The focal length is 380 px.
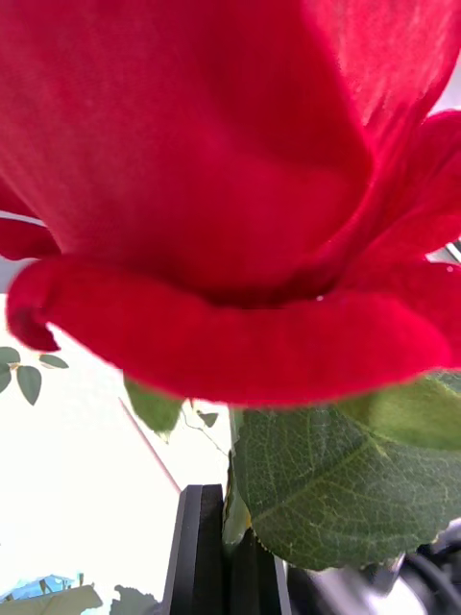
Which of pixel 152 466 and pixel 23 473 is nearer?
pixel 23 473

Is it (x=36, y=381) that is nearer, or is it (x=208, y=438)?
(x=36, y=381)

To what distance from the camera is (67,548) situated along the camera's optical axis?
1.386 ft

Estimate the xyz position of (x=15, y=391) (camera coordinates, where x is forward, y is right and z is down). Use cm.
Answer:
(49.4, -28.1, 11.1)

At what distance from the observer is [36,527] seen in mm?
413

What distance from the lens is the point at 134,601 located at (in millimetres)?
441

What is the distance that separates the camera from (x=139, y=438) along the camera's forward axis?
60.2cm

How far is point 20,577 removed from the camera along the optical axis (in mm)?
375

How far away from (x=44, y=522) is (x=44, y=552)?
0.098ft

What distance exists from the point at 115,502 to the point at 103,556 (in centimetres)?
6.8

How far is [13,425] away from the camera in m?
0.47

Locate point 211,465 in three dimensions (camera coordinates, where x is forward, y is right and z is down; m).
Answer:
(0.682, -0.030, 0.287)

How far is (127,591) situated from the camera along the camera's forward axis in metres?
0.44

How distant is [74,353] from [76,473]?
0.648 feet

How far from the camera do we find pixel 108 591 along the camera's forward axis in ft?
1.40

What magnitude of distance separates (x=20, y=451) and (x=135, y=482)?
0.17 m

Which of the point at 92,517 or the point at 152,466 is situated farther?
the point at 152,466

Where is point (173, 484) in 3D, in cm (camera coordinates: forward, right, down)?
(59.5, -8.7, 28.2)

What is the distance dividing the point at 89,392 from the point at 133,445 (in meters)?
0.11

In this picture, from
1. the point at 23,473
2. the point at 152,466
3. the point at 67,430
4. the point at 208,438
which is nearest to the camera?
the point at 23,473

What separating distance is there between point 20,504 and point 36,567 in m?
0.07

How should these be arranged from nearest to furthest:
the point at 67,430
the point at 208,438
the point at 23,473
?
the point at 23,473, the point at 67,430, the point at 208,438

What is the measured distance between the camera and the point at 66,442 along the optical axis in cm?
50.3
